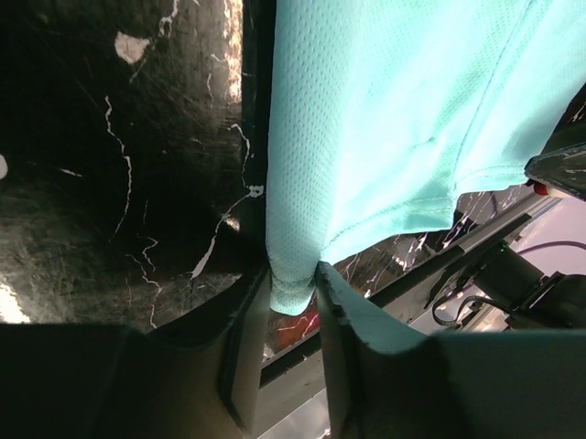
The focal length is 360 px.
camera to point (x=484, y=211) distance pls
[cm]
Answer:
33.5 centimeters.
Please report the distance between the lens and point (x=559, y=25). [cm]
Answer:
16.4 centimeters.
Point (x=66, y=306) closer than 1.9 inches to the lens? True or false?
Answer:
False.
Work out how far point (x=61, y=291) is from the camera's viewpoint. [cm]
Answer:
9.5 centimeters.
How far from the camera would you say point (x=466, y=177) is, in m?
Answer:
0.211 meters.
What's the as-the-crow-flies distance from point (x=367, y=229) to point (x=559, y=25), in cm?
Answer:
13.0 centimeters.
